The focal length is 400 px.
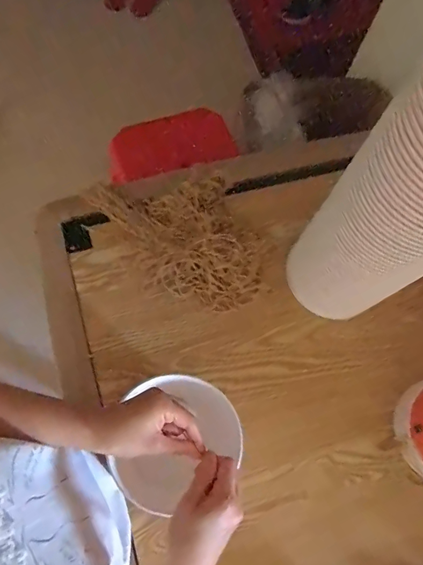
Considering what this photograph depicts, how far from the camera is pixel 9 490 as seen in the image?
11.52 inches

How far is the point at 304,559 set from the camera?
21.81 inches

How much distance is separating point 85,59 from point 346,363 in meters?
0.61

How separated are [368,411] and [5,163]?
0.71 meters

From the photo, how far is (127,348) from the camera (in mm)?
647

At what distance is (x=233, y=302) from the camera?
2.204 ft

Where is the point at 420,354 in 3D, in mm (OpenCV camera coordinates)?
(351, 125, 680)

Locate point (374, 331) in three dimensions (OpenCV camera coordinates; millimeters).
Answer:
(278, 89, 693)

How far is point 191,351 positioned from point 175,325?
5.1 cm

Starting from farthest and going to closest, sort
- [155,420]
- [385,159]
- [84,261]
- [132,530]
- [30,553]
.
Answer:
1. [84,261]
2. [132,530]
3. [385,159]
4. [155,420]
5. [30,553]

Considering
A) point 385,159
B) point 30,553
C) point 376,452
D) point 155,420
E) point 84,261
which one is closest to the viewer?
point 30,553

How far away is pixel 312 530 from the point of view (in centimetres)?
57.1

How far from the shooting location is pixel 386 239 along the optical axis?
1.766 feet

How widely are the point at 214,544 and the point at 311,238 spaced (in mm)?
435

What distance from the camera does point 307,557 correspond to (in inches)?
21.86

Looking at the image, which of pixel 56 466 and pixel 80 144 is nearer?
pixel 56 466

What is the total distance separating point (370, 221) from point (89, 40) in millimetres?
449

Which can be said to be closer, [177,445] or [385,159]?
[177,445]

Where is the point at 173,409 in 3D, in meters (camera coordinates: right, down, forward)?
(-0.040, 0.132, 0.397)

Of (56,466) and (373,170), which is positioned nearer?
(56,466)

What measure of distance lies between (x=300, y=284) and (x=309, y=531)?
1.253 feet

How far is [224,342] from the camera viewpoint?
2.159ft

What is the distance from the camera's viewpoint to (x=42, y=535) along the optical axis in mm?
304
